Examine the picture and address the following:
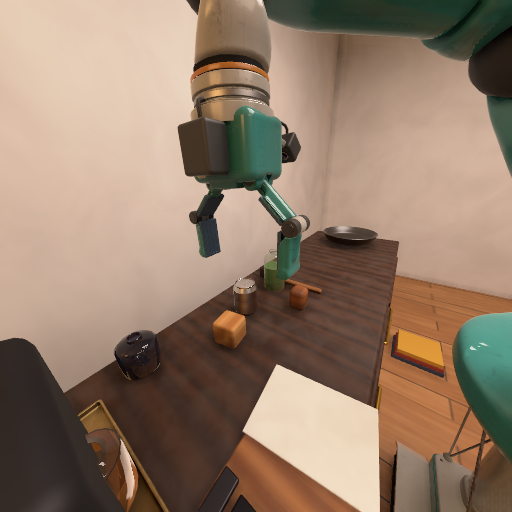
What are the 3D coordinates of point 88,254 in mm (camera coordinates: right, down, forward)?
(-628, -6, 733)

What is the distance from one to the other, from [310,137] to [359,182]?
86.9 cm

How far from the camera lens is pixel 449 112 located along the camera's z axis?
1.81m

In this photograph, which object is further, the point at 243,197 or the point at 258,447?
the point at 243,197

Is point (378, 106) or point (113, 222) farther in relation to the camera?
point (378, 106)

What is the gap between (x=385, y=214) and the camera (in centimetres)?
235.3

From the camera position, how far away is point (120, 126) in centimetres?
73.3

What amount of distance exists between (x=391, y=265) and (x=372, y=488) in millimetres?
776

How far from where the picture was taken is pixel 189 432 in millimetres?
308

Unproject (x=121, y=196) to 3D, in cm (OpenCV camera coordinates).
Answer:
(-53.7, -23.8, 78.1)

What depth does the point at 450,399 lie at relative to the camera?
112.2 cm

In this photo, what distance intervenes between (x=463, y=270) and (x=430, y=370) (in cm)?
150.4

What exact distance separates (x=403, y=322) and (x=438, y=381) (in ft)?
1.79

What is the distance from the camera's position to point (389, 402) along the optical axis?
1.12 meters

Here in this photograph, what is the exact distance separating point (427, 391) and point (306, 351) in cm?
130.5

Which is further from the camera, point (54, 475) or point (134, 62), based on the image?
point (134, 62)

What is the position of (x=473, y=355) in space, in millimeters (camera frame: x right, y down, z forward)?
(443, 202, 398)

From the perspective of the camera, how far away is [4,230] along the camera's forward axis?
56.5 centimetres

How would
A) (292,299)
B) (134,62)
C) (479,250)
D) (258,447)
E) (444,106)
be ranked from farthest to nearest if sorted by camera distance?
(479,250) → (444,106) → (134,62) → (292,299) → (258,447)

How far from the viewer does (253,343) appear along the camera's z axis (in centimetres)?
46.7

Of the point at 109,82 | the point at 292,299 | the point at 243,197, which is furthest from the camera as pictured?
the point at 243,197

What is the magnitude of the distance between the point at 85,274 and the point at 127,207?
301 mm

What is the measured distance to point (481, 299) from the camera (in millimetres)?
1970
